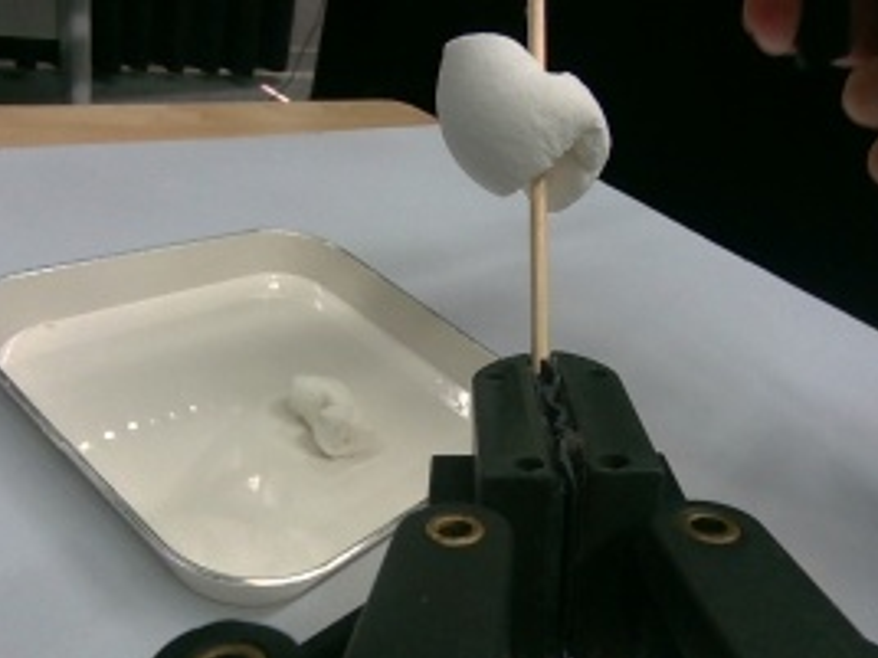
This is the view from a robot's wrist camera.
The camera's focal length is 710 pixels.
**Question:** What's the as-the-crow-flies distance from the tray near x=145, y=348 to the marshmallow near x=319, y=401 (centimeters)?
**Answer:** 6.5

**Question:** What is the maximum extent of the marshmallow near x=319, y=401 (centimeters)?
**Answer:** 3.4

